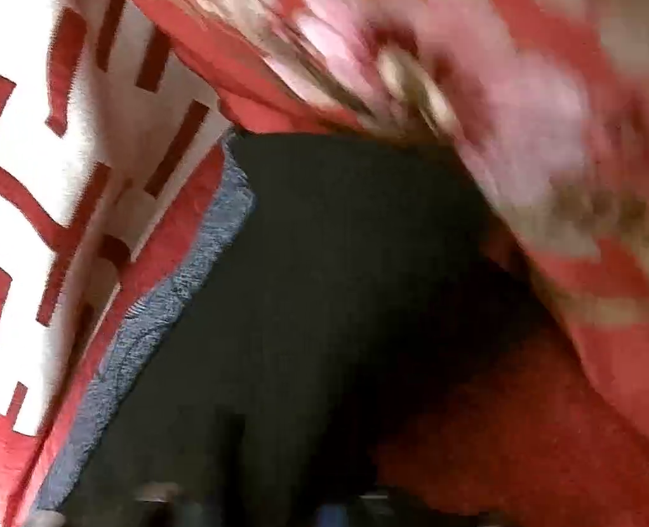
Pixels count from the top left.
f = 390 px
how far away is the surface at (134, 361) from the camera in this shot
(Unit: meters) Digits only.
0.172
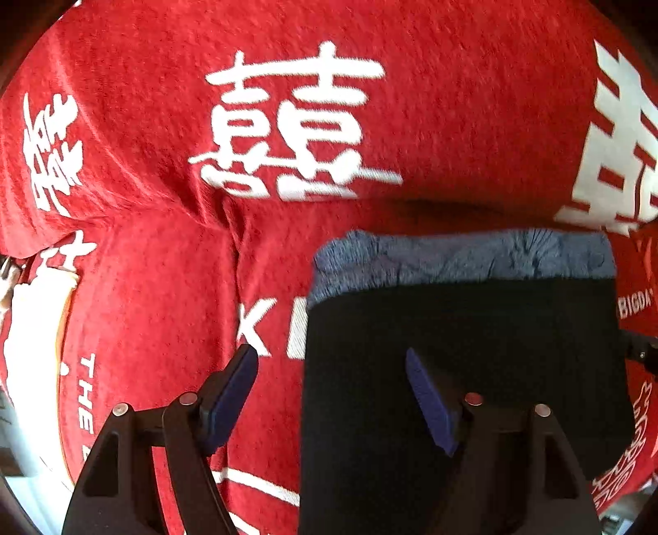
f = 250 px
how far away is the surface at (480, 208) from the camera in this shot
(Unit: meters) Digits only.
0.217
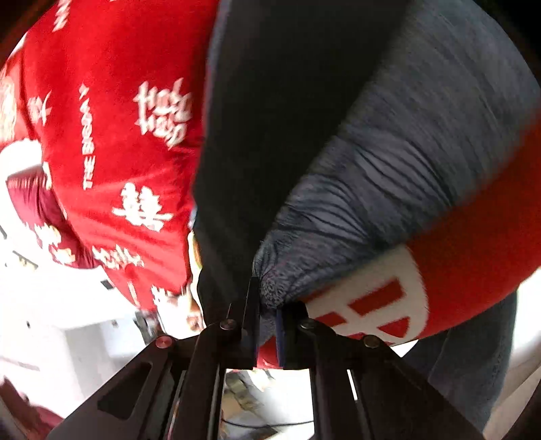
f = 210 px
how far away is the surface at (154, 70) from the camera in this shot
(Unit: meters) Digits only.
0.266
